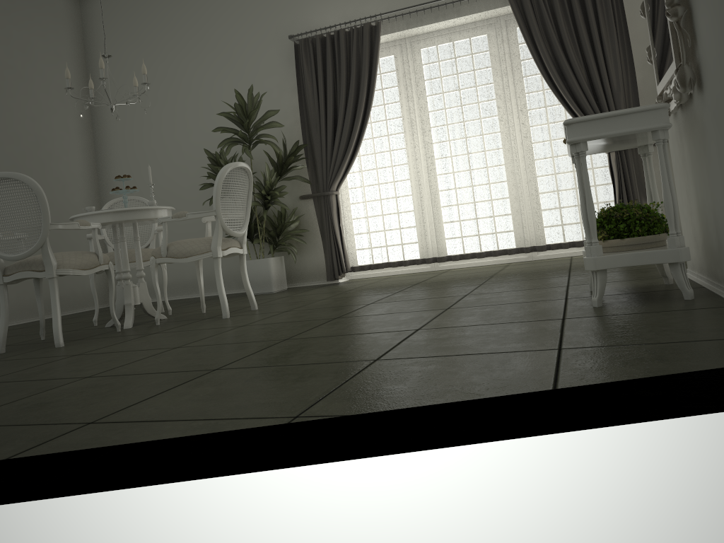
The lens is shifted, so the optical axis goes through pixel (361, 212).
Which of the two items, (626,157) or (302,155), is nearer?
(626,157)

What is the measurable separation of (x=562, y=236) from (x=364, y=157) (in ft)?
6.98

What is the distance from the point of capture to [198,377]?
2.15 metres

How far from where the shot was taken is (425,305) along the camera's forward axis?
3.50 m

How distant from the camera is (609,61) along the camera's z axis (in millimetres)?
5550

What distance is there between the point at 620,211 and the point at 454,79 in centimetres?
361

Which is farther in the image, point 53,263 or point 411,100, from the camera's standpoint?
point 411,100

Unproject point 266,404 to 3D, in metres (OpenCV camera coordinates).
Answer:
(-0.25, 0.51, 1.64)

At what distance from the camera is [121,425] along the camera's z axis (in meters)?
1.62

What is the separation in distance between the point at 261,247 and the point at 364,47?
2276 millimetres

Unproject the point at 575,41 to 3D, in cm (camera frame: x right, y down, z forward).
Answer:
(195, -156, 568)

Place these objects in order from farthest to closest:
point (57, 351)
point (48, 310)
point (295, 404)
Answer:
1. point (48, 310)
2. point (57, 351)
3. point (295, 404)

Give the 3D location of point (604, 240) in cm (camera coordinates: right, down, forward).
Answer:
(108, 13, 278)

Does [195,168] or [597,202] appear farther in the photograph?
[195,168]

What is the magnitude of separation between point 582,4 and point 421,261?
9.36 feet

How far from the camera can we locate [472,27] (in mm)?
6147

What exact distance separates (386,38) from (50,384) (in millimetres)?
4931

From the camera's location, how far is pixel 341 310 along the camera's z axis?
3.76 metres

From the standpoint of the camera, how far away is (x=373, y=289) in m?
5.09

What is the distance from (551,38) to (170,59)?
14.1 feet

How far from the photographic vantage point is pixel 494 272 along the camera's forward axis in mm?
5296

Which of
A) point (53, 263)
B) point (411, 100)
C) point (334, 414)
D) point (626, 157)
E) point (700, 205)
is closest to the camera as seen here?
point (334, 414)

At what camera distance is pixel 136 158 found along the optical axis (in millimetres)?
7497
